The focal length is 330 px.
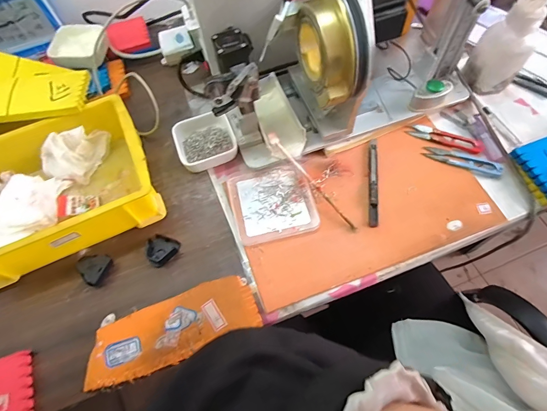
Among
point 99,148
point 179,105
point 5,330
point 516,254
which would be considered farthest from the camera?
point 516,254

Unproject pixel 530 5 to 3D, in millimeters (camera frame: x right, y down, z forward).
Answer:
(316, -245, 405)

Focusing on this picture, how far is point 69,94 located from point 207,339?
0.374m

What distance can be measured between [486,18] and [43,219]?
77.9 cm

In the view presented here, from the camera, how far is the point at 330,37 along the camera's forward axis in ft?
1.052

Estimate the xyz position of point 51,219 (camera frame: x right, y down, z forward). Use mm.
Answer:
(-293, 19, 434)

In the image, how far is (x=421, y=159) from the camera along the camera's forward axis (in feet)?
1.510

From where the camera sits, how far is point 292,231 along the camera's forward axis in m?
0.421

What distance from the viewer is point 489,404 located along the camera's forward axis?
252 mm

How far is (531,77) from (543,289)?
0.818m

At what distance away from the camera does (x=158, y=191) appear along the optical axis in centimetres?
45.8

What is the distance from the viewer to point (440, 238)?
408mm

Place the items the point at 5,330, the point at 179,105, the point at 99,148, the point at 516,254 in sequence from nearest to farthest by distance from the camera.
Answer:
the point at 5,330, the point at 99,148, the point at 179,105, the point at 516,254

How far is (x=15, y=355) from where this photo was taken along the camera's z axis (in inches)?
14.65

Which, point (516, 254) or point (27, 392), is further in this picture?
point (516, 254)

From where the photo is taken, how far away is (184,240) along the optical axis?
0.430m

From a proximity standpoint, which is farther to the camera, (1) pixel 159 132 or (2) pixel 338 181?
(1) pixel 159 132

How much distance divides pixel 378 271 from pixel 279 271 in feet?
0.389

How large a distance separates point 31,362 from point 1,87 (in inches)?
14.76

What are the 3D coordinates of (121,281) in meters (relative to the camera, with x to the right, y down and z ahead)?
(-0.190, 0.095, 0.412)

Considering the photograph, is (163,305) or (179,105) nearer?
(163,305)

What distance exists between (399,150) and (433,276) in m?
0.222

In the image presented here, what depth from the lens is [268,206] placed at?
43.9cm
